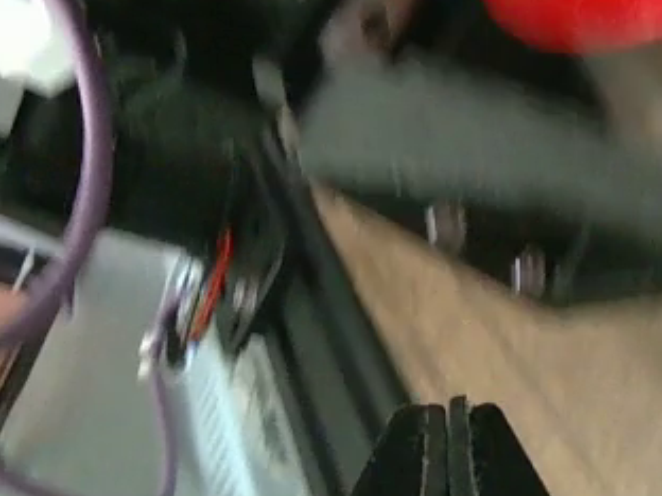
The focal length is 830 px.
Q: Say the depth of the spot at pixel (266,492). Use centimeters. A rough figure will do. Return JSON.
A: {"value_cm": 35}
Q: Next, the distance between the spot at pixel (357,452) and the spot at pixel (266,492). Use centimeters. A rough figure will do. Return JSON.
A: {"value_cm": 7}
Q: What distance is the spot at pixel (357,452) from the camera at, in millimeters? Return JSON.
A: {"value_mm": 304}
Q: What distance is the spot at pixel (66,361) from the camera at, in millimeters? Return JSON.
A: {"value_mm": 761}
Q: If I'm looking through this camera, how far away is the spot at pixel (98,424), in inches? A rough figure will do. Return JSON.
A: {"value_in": 24}
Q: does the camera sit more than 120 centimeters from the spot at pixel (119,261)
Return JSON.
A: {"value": false}
